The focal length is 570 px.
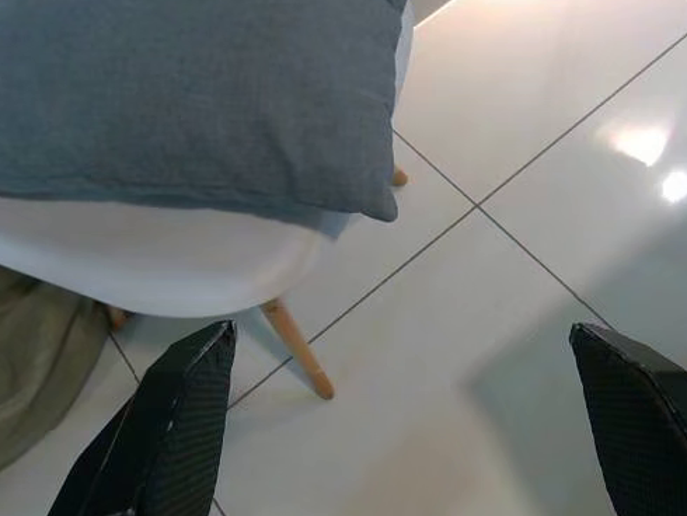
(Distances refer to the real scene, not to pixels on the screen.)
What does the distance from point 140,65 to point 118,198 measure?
12.9cm

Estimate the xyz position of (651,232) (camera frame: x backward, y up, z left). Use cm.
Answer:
(-82.9, 3.8, -45.5)

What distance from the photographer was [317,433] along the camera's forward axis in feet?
2.621

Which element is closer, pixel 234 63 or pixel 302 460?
pixel 234 63

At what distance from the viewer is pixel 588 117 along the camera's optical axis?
3.001 ft

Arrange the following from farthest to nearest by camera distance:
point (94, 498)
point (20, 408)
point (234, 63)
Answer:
point (20, 408) > point (234, 63) > point (94, 498)

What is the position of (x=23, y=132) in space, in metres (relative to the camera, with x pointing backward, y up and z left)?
(-0.435, 0.094, 0.241)

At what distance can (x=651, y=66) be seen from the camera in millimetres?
933

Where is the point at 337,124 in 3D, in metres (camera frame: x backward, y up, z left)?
(-0.378, 0.088, 0.004)

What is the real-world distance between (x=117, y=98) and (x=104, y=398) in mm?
614

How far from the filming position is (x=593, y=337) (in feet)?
0.326

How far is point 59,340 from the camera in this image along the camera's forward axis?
2.440 feet

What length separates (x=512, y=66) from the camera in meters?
0.969

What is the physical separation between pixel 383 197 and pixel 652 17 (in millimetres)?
859

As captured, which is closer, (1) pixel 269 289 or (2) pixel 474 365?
(1) pixel 269 289

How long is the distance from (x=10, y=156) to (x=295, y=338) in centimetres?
39.3

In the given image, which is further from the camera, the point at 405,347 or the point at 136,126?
the point at 405,347

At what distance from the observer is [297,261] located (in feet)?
1.488

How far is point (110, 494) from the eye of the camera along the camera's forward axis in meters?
0.070

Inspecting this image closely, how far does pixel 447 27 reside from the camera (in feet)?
3.355

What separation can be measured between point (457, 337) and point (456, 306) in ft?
0.151

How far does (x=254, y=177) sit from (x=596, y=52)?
798 mm

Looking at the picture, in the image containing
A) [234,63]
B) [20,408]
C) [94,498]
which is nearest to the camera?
[94,498]
